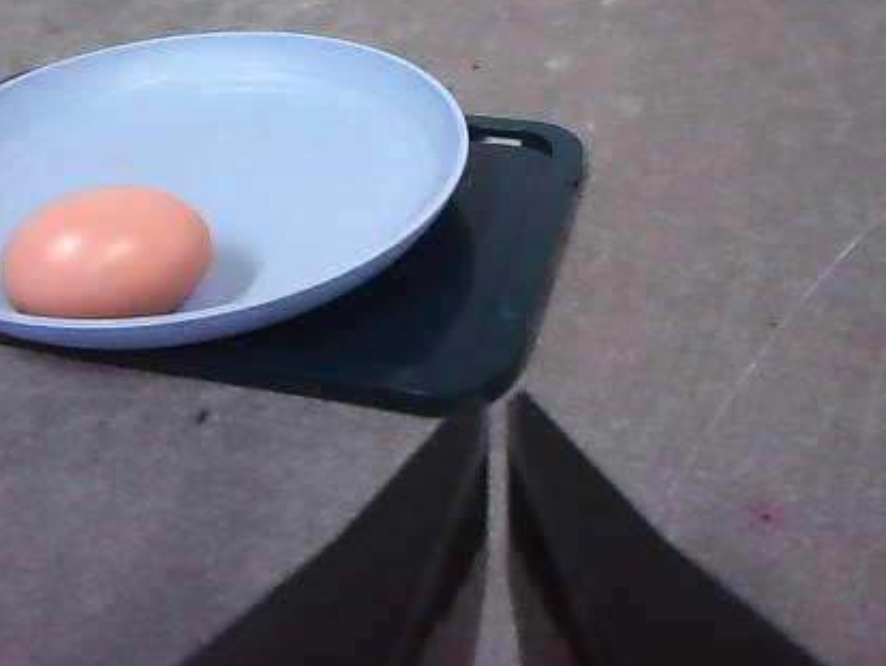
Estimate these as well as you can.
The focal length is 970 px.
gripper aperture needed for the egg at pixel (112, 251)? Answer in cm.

About 4.1 cm

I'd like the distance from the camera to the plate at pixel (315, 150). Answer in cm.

About 38.6 cm

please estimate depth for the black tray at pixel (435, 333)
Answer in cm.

About 30.3 cm

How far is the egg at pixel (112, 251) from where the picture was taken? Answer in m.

About 0.279 m

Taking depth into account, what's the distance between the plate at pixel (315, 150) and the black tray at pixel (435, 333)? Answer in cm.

About 11.5 cm

